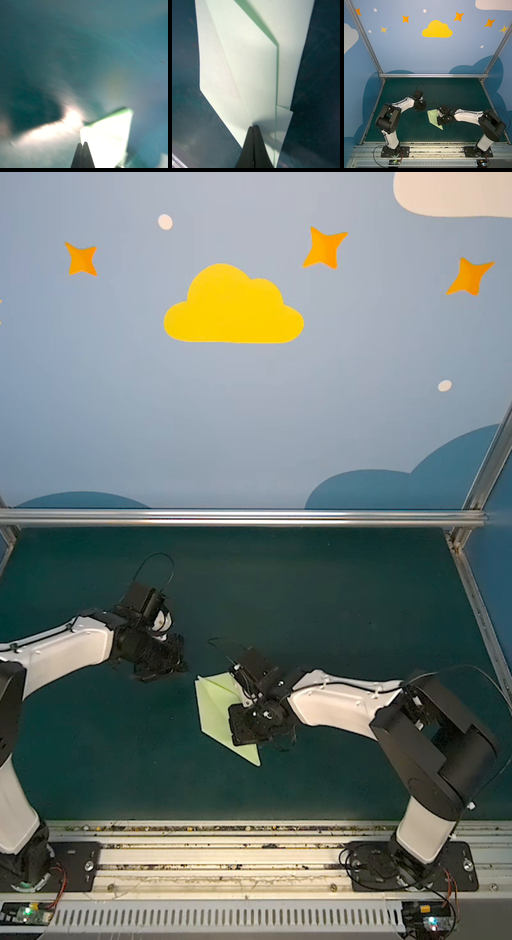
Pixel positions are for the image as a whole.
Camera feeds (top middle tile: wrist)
Can you confirm the jaws are lined up with the paper sheet at column 247, row 65 to within 1 inch? Write 1 for yes and 0 for no.
0

